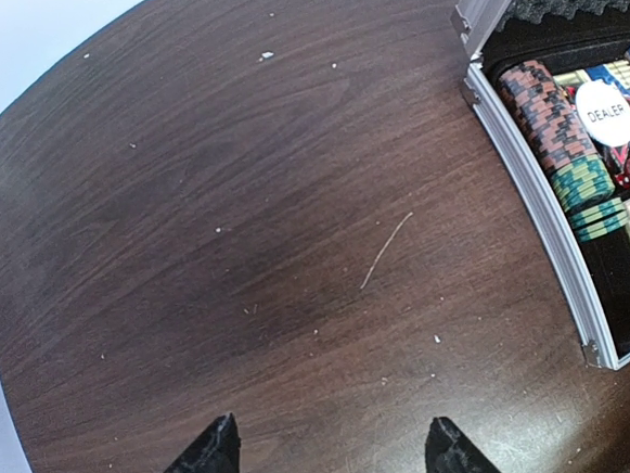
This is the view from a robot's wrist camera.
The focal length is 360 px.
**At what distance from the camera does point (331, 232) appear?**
22.2 centimetres

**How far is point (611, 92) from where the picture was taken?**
17.3 centimetres

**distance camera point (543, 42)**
18.7 centimetres

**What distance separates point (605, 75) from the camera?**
19.0 centimetres

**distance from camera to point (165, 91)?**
26.9 centimetres

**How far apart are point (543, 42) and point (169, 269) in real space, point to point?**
29.5 centimetres

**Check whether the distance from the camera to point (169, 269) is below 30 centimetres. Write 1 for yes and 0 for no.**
1

